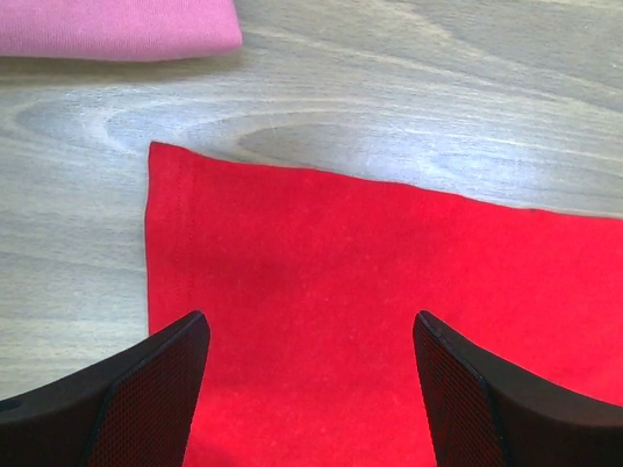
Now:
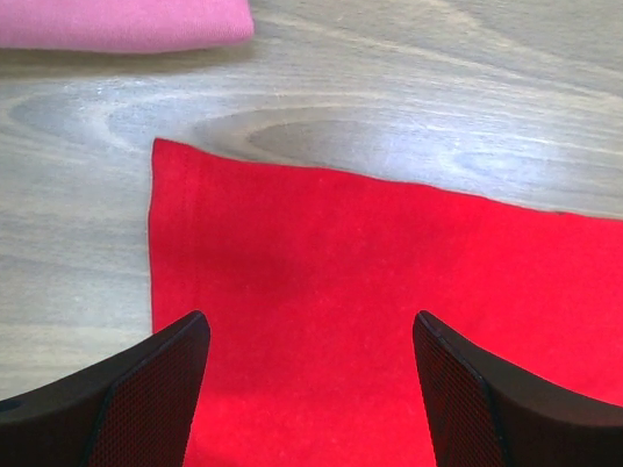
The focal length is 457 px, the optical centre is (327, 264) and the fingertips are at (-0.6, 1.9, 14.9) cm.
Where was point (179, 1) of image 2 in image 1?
[174, 14]
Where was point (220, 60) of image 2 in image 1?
[211, 69]
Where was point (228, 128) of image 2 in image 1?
[220, 132]
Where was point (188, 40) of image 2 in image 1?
[182, 49]
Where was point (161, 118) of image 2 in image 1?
[156, 123]
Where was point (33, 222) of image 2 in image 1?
[34, 221]
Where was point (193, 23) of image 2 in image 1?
[187, 34]
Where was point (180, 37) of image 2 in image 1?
[175, 47]
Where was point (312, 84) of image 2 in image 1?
[297, 90]
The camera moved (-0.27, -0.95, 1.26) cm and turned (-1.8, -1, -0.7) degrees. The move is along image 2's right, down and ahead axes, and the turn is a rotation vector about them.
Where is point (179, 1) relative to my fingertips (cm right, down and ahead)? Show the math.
In image 1: (174, 14)
Lens distortion: small
Corrected for the turn = (174, 14) rotated by (1.8, 1, 0.7) degrees = (183, -5)
Disparity in y = -5 - 1 = -6 px, too small to triangulate
Depth by eye: about 13.9 cm
Right of the camera = (x - centre x) * depth / focal length = (179 - 327) * 13.9 / 457 = -4.5 cm
Down from the camera = (y - centre y) * depth / focal length = (1 - 264) * 13.9 / 457 = -8.0 cm
Offset = (right, down, depth) - fingertips = (-4.5, -8.0, 13.9) - (-0.6, 1.9, 14.9) = (-3.9, -9.9, -1.0) cm
Between the fingers? no
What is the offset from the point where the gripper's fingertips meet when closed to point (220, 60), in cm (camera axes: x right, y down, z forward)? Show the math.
In image 1: (211, 69)
Lens distortion: small
Corrected for the turn = (211, 69) rotated by (1.8, 1, 0.7) degrees = (220, 51)
Disparity in y = 51 - 60 = -9 px, too small to triangulate
Depth by eye: about 18.6 cm
Right of the camera = (x - centre x) * depth / focal length = (220 - 327) * 18.6 / 457 = -4.4 cm
Down from the camera = (y - centre y) * depth / focal length = (60 - 264) * 18.6 / 457 = -8.3 cm
Offset = (right, down, depth) - fingertips = (-4.4, -8.3, 18.6) - (-0.6, 1.9, 14.9) = (-3.8, -10.2, 3.7) cm
Between the fingers? no
